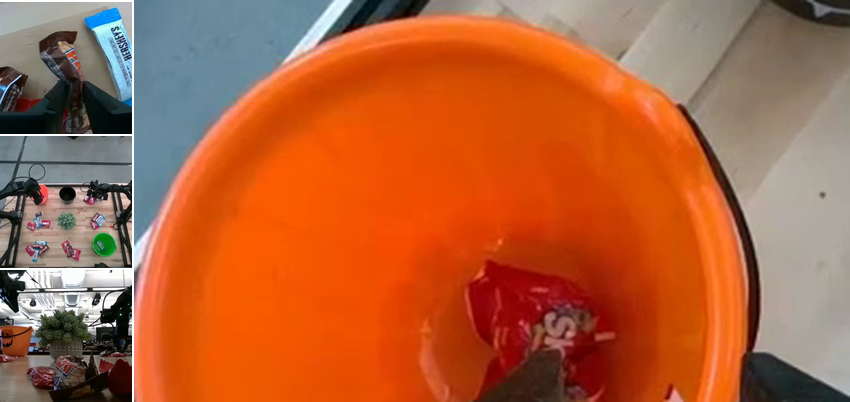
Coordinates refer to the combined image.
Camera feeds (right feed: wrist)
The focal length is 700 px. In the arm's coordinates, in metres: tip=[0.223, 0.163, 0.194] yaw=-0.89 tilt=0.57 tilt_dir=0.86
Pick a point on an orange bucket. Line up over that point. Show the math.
Orange bucket: pixel (282, 188)
Going straight down, the gripper lands at: (666, 392)
Error right in the picture ≈ -0.119 m
Error up in the picture ≈ 0.064 m
Picture right, in the arm's axes = (cos(yaw), sin(yaw)) = (cos(-0.89), sin(-0.89)) = (0.629, -0.777)
Picture up, in the arm's axes = (-sin(yaw), cos(yaw)) = (0.777, 0.629)
Move = error right × picture right + error up × picture up = -0.119 × (0.629, -0.777) + 0.064 × (0.777, 0.629) = (-0.025, 0.133) m
Goal = tip + move = (0.223, 0.163) + (-0.025, 0.133) = (0.198, 0.296) m
Distance to move = √((-0.025)² + 0.133²) = 0.135 m
Lined up before the move (within 0.02 m)? 0.135 ≥ 0.02, so no
